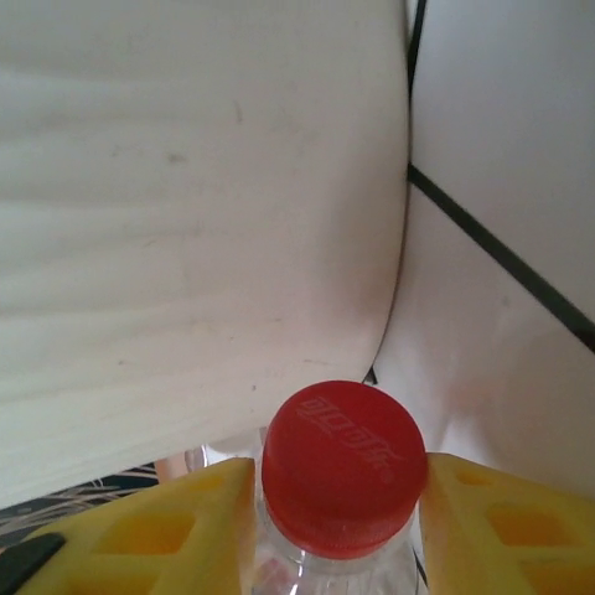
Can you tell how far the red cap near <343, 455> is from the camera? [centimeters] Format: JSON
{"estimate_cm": 8.7}
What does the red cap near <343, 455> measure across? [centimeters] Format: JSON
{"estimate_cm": 2.9}
